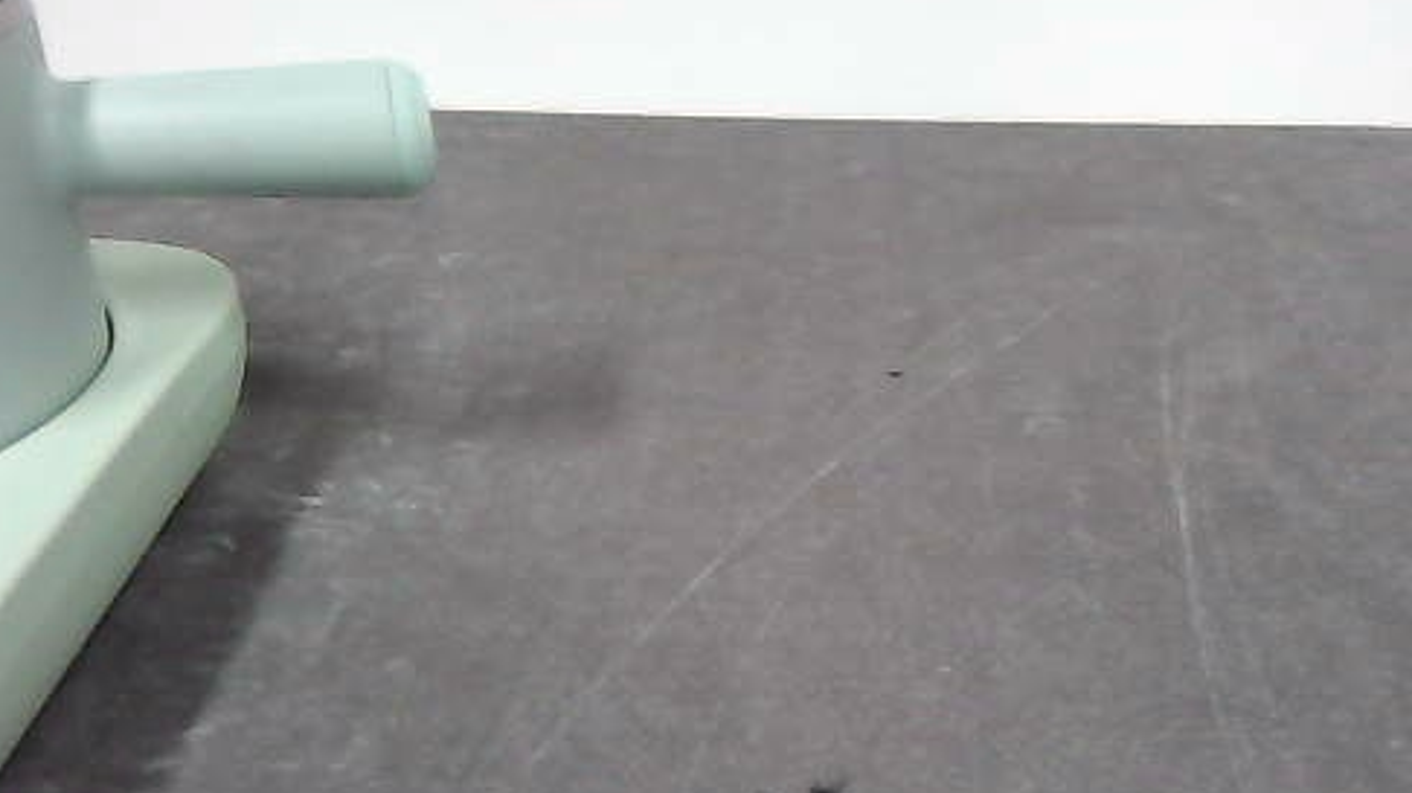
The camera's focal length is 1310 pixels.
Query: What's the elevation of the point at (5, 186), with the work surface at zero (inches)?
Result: Approx. 4.2 in.
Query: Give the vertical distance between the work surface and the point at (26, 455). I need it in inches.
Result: Approx. 2.1 in.
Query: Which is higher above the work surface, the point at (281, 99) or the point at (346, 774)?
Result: The point at (281, 99).
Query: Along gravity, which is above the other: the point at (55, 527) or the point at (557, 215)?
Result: The point at (55, 527).
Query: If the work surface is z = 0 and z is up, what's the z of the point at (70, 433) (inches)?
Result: Approx. 2.2 in.
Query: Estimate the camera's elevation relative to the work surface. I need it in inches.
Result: Approx. 8.2 in.
